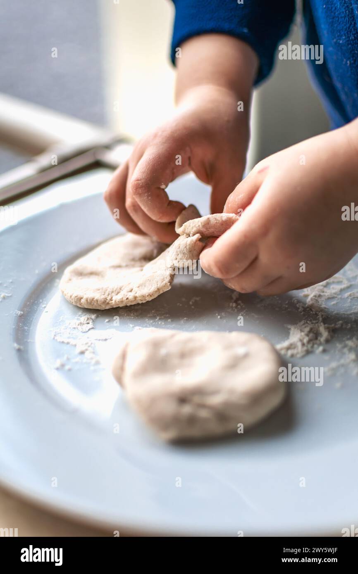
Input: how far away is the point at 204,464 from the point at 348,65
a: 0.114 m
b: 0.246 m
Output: b: 0.246 m
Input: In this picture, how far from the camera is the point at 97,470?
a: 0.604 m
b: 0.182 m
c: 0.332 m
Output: c: 0.332 m
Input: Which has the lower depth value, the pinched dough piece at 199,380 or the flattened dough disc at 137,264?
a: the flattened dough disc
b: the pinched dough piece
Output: b: the pinched dough piece
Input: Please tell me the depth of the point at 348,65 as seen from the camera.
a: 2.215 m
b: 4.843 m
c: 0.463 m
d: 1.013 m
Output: c: 0.463 m
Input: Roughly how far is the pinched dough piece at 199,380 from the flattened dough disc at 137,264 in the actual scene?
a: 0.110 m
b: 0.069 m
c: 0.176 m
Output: a: 0.110 m
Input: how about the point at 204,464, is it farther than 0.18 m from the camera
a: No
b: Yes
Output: b: Yes
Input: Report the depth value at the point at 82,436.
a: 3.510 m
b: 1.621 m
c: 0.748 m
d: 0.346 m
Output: d: 0.346 m
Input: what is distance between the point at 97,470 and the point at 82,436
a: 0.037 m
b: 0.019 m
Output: b: 0.019 m
